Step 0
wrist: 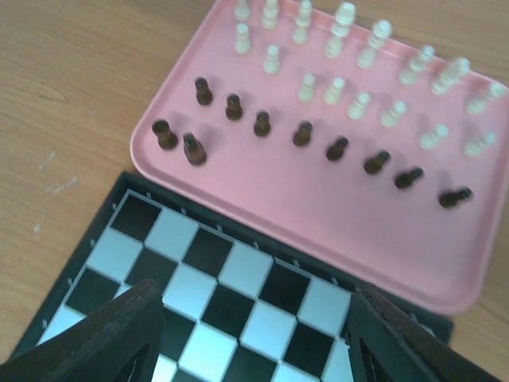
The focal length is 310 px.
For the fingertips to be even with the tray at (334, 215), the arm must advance 157 mm.
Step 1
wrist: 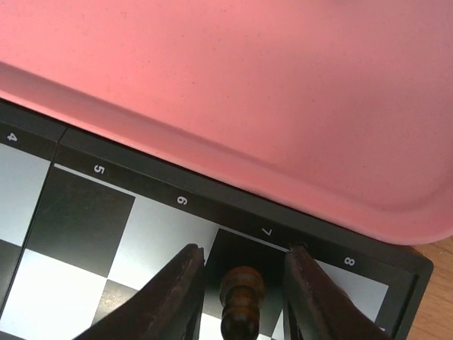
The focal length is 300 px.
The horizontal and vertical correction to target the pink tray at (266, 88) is 7 mm to the right and 45 mm up.
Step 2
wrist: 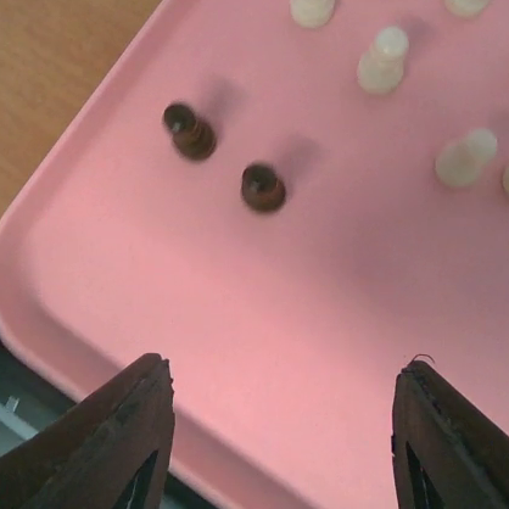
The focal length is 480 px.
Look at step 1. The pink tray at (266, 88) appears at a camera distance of 118 mm.
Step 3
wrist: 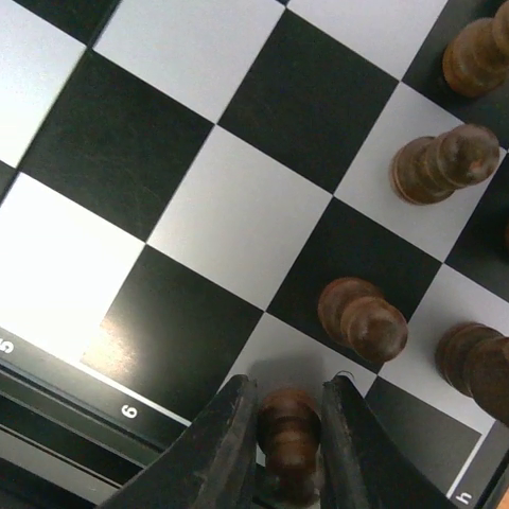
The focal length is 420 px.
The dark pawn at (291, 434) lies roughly 11 mm from the fingertips.
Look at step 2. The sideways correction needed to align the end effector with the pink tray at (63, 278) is 79 mm to the left.
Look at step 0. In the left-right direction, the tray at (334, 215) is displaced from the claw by 63 mm to the right.
